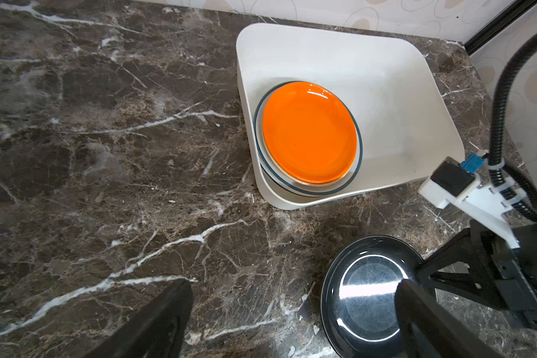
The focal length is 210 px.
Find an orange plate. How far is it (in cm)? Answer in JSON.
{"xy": [309, 127], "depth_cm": 31.2}
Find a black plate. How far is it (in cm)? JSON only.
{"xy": [366, 272], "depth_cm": 29.9}
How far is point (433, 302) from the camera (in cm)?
7.7
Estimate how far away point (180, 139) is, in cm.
29.4
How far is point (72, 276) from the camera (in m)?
0.219
